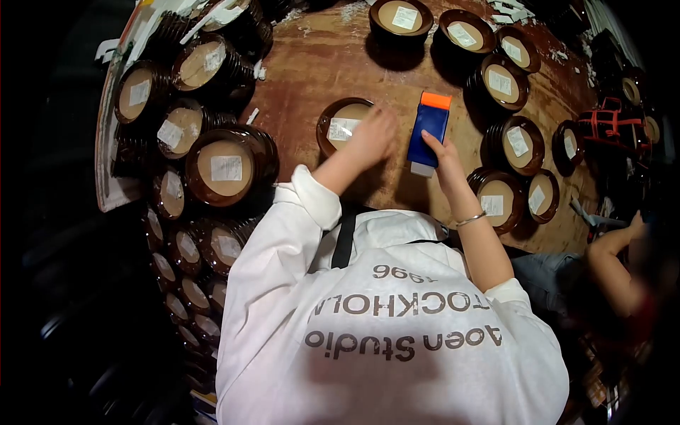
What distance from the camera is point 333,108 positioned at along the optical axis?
40.4cm

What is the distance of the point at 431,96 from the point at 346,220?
32.3cm

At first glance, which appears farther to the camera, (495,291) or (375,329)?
(495,291)

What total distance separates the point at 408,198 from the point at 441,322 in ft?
1.361

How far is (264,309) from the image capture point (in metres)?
0.199

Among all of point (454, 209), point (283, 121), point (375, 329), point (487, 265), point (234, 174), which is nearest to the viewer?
point (375, 329)

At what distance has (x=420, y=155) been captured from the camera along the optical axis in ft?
1.178

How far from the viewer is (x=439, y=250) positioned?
316 mm

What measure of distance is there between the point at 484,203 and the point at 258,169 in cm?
50.8

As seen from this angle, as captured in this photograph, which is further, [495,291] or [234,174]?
[234,174]

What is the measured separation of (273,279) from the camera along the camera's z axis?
213 millimetres

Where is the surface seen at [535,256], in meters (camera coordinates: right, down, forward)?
(0.644, 0.146, 0.541)

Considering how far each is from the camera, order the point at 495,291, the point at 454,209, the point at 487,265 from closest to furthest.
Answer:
the point at 495,291 → the point at 487,265 → the point at 454,209

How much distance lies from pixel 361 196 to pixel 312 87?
12.95 inches

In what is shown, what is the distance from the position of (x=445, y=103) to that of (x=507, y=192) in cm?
27.4

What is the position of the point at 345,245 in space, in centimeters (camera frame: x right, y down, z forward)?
(-1.0, 6.0, 41.6)

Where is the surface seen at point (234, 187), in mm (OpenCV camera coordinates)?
(-227, -52, 380)

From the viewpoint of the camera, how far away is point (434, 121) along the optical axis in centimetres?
34.7

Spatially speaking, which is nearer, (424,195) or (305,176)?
(305,176)

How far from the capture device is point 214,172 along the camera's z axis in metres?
0.367

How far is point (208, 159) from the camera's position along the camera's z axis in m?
0.350

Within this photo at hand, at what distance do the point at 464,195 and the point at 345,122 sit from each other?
0.922 feet

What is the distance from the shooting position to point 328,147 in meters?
0.430
